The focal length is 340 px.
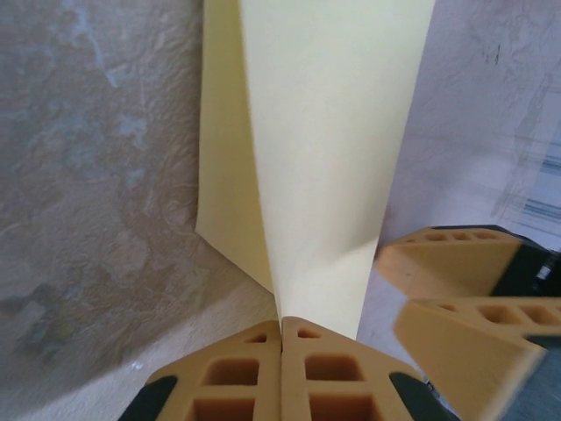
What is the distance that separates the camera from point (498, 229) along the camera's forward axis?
0.175 metres

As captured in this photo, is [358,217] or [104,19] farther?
[358,217]

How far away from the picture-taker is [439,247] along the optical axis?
160mm

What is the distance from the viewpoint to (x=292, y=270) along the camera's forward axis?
4.76 inches

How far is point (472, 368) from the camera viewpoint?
0.336ft

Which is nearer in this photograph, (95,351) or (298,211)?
(95,351)

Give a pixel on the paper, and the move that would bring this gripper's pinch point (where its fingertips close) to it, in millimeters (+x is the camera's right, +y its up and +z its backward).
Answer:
(324, 150), offset (15, 53, -17)

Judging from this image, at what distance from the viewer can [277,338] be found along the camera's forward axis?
79mm

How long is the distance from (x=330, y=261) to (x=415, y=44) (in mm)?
90

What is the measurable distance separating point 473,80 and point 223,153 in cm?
17.0

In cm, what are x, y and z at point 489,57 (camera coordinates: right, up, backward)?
(12.0, 8.5, -19.1)

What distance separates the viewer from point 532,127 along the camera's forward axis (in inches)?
13.76

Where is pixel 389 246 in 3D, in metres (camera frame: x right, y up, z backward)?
(0.054, -0.018, -0.163)

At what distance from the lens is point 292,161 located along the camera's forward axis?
10.1 centimetres

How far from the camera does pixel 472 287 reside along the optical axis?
165 millimetres

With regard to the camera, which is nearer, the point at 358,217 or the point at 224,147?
the point at 224,147

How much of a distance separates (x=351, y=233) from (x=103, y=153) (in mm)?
104

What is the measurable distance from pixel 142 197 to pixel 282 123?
4.2cm
